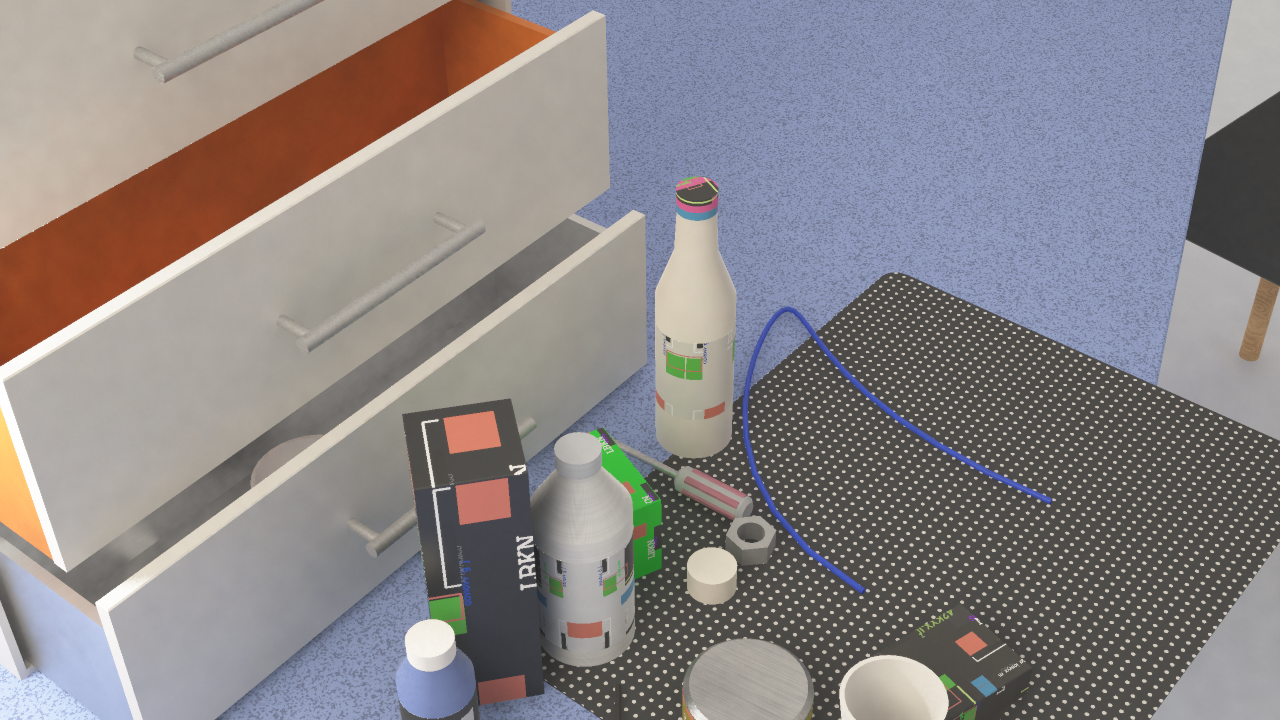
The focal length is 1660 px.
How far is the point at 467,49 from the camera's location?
129.0 centimetres

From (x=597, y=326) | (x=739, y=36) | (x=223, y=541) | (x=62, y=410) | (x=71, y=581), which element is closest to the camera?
(x=62, y=410)

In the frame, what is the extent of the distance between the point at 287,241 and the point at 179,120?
103 millimetres

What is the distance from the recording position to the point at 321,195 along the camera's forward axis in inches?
40.40

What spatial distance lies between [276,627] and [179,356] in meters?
0.221

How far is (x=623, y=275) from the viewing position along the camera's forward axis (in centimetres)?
128.4

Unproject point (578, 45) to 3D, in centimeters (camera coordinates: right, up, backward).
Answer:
(-4.3, 22.2, -117.7)

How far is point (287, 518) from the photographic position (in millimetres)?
1071

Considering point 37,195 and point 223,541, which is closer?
point 37,195

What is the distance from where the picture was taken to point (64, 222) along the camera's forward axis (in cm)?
107.7

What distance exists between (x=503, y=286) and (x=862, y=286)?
1.029ft

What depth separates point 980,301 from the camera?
1440 mm

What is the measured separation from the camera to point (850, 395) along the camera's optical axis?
1.345m

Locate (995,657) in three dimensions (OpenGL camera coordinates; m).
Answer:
(0.235, -0.197, -1.100)

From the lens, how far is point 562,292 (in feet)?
4.016

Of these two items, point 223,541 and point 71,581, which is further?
point 71,581

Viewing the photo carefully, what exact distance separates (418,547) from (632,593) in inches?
7.00
